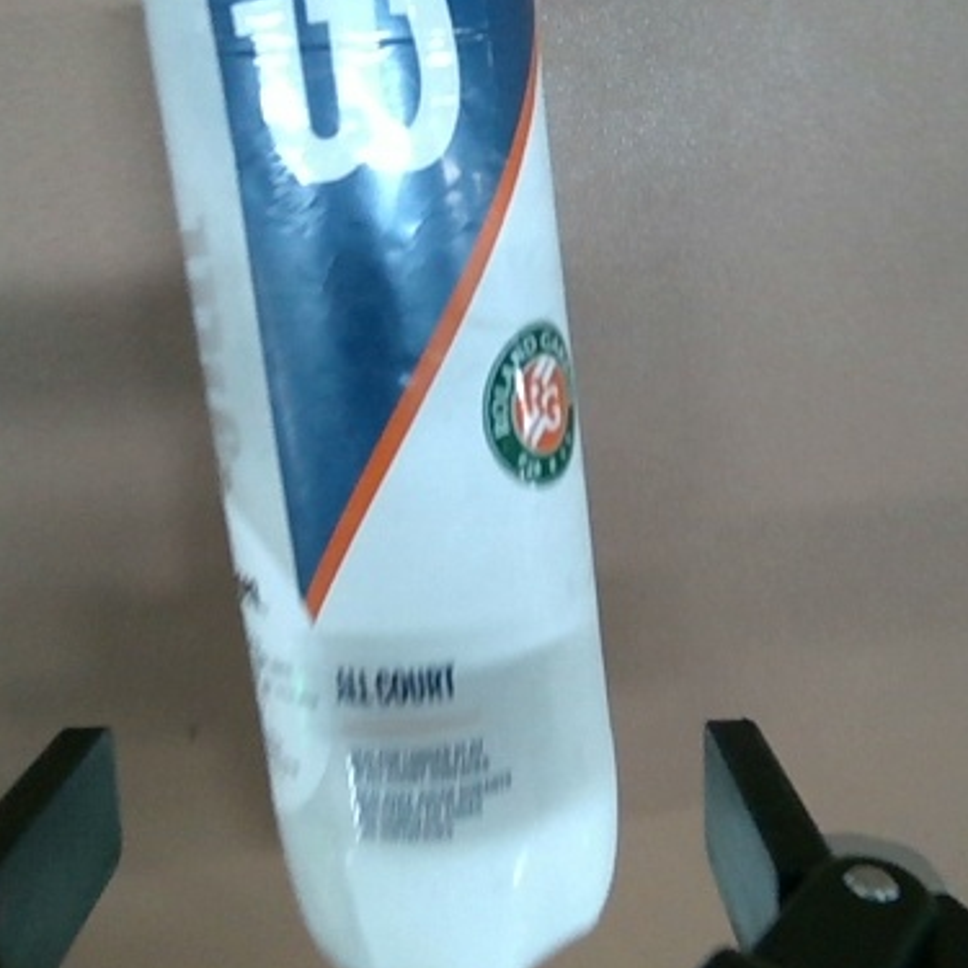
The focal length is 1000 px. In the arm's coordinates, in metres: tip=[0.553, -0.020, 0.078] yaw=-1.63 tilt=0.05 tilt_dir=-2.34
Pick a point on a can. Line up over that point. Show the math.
Can: pixel (336, 1)
Where the gripper would land: (413, 697)
Offset right in the image: about -0.010 m
Offset up in the image: about 0.120 m
Image right, in the arm's axes = (cos(yaw), sin(yaw)) = (cos(-1.63), sin(-1.63)) = (-0.059, -0.998)
Image up, in the arm's axes = (-sin(yaw), cos(yaw)) = (0.998, -0.059)
Move = offset right * image right + offset up * image up = -0.010 * (-0.059, -0.998) + 0.120 * (0.998, -0.059) = (0.120, 0.003) m
Goal = tip + move = (0.553, -0.020) + (0.120, 0.003) = (0.673, -0.017) m
Length of the move = sqrt(0.120^2 + 0.003^2) = 0.120 m
Lined up before moving (within 0.02 m)? 0.120 >= 0.02, so no
